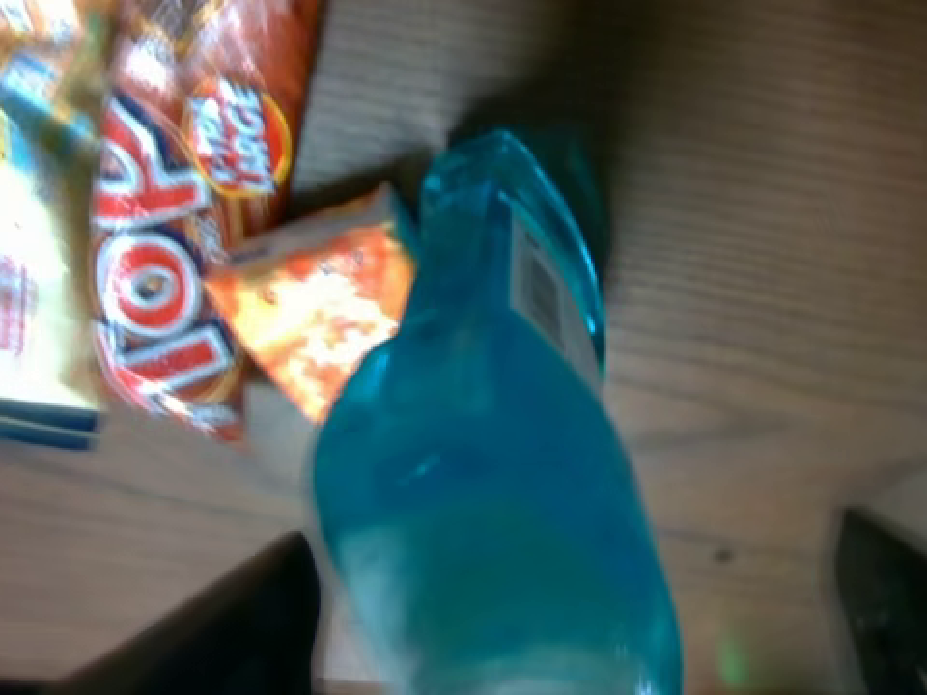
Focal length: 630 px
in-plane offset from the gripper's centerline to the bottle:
7 millimeters left / 22 millimeters up
